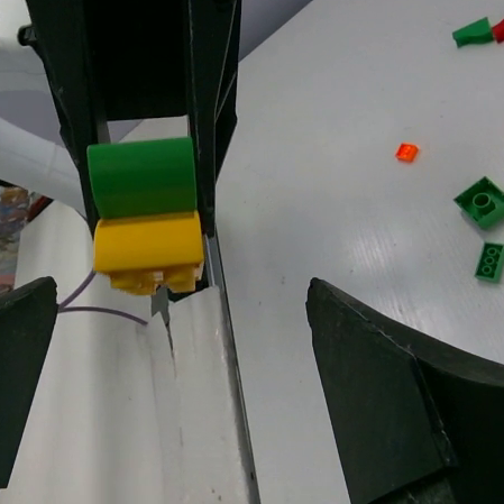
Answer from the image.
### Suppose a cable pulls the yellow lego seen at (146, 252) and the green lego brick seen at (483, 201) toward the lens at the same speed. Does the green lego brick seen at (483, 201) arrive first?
No

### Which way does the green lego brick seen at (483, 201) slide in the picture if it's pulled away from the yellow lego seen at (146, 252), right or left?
Right

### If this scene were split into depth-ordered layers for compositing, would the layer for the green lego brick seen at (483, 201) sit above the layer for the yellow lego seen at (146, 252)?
No

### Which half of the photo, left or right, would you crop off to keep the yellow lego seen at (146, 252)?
Right

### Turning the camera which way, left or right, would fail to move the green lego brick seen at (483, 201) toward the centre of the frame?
Left

